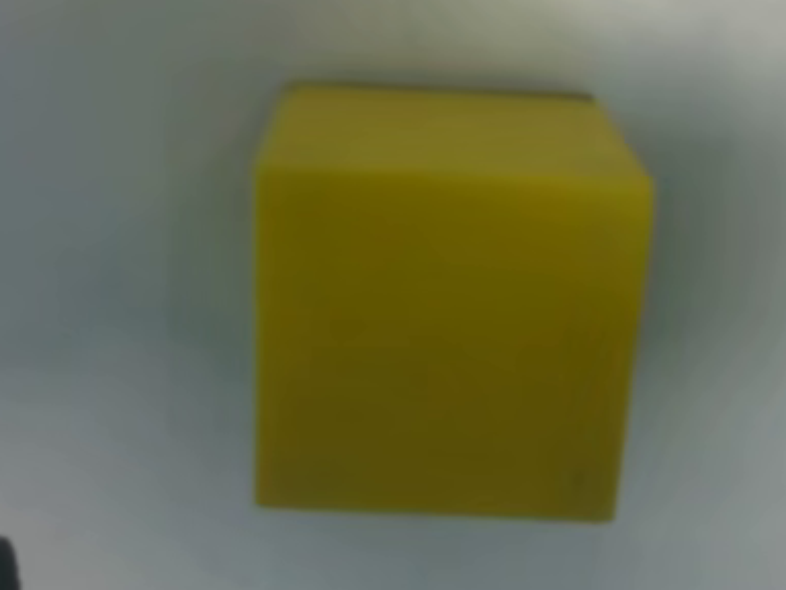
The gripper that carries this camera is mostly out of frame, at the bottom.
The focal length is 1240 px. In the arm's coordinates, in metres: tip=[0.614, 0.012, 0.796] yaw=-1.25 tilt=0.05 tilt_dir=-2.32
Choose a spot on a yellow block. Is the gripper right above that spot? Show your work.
Yellow block: pixel (453, 242)
Going straight down, the gripper lands at: (465, 495)
Offset right in the picture ≈ -0.001 m
Offset up in the picture ≈ 0.030 m
Picture right, in the arm's axes = (cos(yaw), sin(yaw)) = (cos(-1.25), sin(-1.25)) = (0.315, -0.949)
Picture up, in the arm's axes = (-sin(yaw), cos(yaw)) = (0.949, 0.315)
Move = offset right * picture right + offset up * picture up = -0.001 * (0.315, -0.949) + 0.030 * (0.949, 0.315) = (0.028, 0.010) m
Target = tip + move = (0.614, 0.012) + (0.028, 0.010) = (0.642, 0.022) m
Length of the move = sqrt(0.028^2 + 0.010^2) = 0.030 m
Lined up (within 0.02 m)? 0.030 >= 0.02, so no
